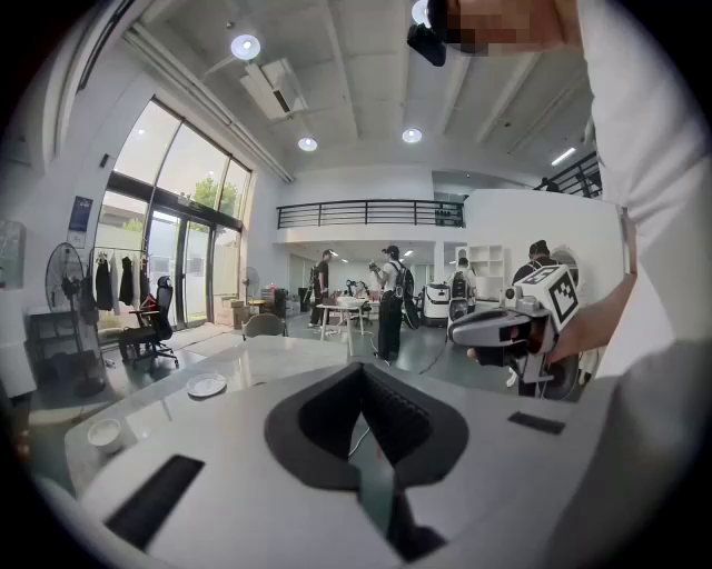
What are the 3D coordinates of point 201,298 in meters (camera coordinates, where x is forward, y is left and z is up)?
(3.108, 3.677, -0.358)

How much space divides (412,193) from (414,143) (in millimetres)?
1818

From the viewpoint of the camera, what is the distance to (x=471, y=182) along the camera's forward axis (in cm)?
486.9

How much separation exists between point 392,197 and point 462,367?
4.903 meters

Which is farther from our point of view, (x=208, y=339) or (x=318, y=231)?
(x=318, y=231)

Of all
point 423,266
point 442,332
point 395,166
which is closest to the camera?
point 442,332

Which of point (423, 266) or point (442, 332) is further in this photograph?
point (423, 266)

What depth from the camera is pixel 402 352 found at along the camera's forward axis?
2452mm

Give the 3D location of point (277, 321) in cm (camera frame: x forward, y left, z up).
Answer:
(169.7, 87.3, -41.9)

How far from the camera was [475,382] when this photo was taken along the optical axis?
153.3 centimetres

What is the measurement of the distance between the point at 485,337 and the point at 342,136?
6.475 metres

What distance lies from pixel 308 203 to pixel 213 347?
16.149 feet

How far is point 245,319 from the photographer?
3.535m

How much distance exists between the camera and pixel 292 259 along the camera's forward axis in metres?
6.694

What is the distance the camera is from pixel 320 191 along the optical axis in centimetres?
526.5

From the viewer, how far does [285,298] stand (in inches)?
196.98

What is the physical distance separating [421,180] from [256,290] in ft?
19.813

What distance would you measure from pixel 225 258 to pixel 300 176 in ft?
12.863

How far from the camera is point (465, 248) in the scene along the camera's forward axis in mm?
3176

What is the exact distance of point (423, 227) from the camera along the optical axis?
4542mm

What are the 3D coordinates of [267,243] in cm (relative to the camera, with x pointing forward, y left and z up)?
(511.2, 300.6, 130.9)

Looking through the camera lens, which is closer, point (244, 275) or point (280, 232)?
point (244, 275)

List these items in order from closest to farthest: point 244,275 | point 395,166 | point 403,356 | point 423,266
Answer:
point 403,356 < point 244,275 < point 395,166 < point 423,266
